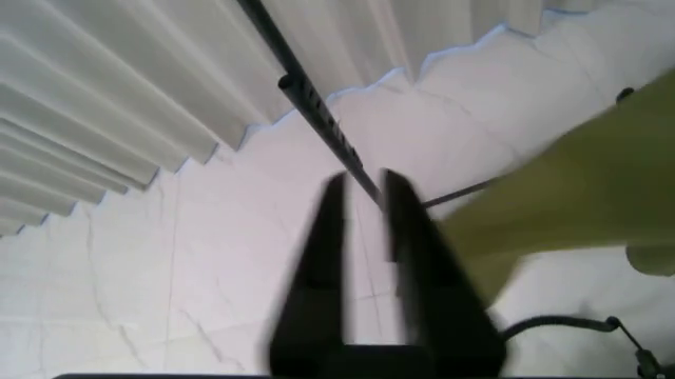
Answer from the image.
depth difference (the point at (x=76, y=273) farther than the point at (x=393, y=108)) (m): 0.30
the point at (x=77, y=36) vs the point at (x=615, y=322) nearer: point at (x=615, y=322)
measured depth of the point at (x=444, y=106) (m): 1.19
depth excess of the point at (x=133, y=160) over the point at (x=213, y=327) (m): 0.28
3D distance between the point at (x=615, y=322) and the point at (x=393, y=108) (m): 0.89
